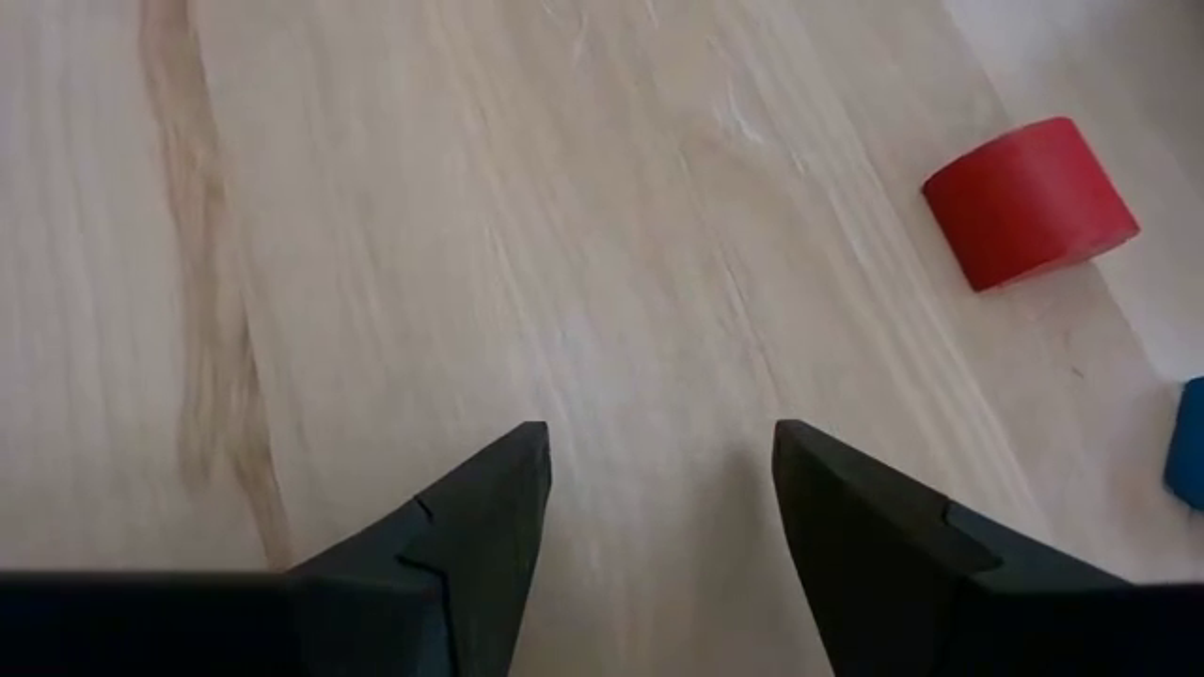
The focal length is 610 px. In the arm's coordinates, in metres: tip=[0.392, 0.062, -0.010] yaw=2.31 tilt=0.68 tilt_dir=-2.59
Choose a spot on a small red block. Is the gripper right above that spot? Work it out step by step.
Small red block: pixel (1029, 209)
Spot straight below the gripper: (662, 445)
Offset right in the image: about 0.078 m
Offset up in the image: about 0.049 m
Image right, in the arm's axes = (cos(yaw), sin(yaw)) = (cos(2.31), sin(2.31)) = (-0.674, 0.739)
Image up, in the arm's axes = (-sin(yaw), cos(yaw)) = (-0.739, -0.674)
Move = offset right * image right + offset up * image up = 0.078 * (-0.674, 0.739) + 0.049 * (-0.739, -0.674) = (-0.089, 0.025) m
Target = tip + move = (0.392, 0.062) + (-0.089, 0.025) = (0.303, 0.087) m
Distance to move = sqrt((-0.089)^2 + 0.025^2) = 0.092 m
Lined up (within 0.02 m)? 0.092 >= 0.02, so no
